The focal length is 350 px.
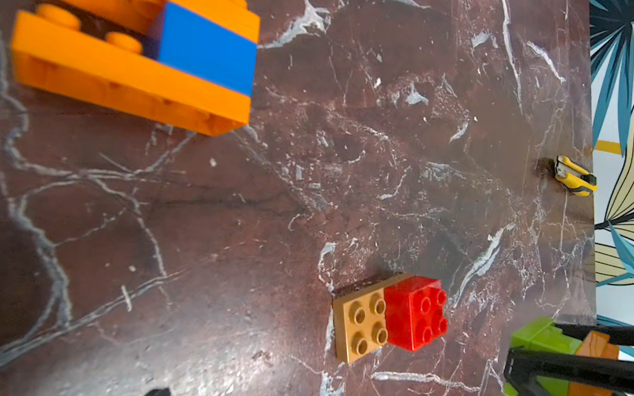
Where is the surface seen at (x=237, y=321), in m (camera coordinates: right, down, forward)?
(-0.035, 0.052, 0.161)

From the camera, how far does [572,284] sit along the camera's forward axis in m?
0.459

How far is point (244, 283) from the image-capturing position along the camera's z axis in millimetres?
164

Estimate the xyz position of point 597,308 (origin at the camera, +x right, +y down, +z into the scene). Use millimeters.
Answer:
(491, 181, 580)

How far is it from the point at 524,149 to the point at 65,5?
385 millimetres

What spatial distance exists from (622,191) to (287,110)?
623 millimetres

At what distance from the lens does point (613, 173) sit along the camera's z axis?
21.36 inches

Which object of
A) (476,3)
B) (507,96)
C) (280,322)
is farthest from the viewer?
(507,96)

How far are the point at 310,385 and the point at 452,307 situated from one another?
5.50 inches

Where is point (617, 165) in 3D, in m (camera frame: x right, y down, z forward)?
(0.488, -0.050, 0.538)

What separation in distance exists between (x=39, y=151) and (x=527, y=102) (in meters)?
0.409

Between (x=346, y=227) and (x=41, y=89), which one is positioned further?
(x=346, y=227)

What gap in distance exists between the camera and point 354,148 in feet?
0.679

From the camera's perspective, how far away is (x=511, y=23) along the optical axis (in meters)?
0.344

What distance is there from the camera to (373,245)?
21.7 centimetres

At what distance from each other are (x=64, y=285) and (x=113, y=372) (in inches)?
1.34

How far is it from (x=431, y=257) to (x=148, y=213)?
0.192 meters

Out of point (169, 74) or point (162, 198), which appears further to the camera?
point (162, 198)

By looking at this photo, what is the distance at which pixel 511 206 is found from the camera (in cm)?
33.9

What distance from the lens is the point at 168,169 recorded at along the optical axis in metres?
0.145

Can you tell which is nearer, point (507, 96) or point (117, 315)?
point (117, 315)

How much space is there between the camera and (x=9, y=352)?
0.380 feet

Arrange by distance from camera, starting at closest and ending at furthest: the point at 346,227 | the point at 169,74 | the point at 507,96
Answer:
the point at 169,74, the point at 346,227, the point at 507,96
